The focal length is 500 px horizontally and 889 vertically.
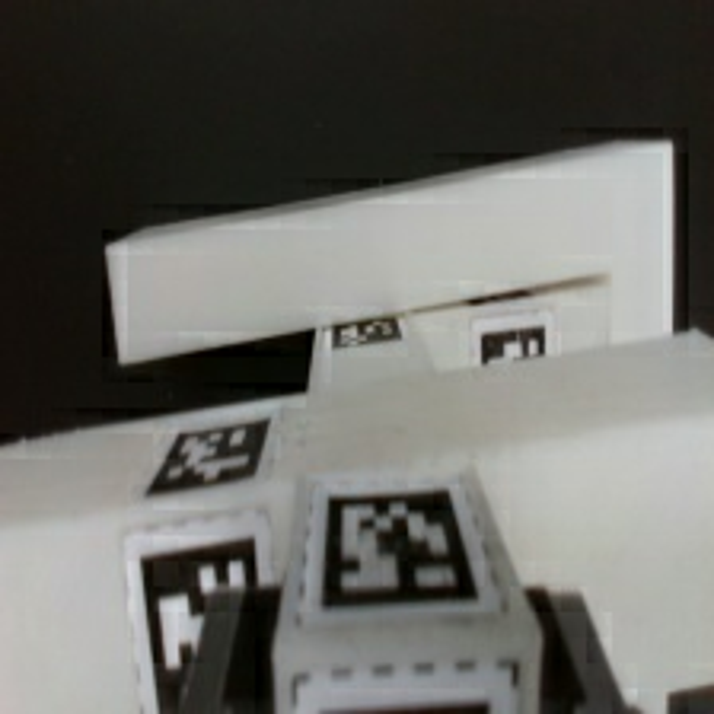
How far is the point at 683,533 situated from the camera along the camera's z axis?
0.307 feet

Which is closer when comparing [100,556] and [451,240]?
[100,556]

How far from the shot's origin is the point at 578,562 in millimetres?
94

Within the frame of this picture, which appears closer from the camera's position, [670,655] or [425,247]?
[670,655]

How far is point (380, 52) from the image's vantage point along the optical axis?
0.565 ft

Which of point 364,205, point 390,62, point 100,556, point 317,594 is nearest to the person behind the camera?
point 317,594

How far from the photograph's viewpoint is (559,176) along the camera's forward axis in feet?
0.49

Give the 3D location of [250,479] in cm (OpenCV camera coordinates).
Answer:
(-2.0, 1.3, 9.1)

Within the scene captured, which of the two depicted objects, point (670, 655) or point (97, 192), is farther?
point (97, 192)

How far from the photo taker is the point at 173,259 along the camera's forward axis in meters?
0.15

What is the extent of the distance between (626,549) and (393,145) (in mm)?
109

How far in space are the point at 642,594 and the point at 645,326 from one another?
0.08 metres

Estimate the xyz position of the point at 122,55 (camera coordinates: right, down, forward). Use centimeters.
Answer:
(-8.1, -5.6, 17.0)

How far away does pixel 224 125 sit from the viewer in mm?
174

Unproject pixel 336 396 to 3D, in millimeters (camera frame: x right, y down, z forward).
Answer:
(-6, 6, 109)

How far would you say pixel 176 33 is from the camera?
0.557ft

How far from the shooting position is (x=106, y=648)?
90mm

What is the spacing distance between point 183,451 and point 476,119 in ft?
0.39

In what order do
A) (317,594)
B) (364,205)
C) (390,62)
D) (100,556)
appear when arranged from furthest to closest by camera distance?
1. (390,62)
2. (364,205)
3. (100,556)
4. (317,594)

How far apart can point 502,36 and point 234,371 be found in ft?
0.38

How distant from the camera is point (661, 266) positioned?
0.504 ft

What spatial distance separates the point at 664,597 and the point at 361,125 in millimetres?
121

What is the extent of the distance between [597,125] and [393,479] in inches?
5.31
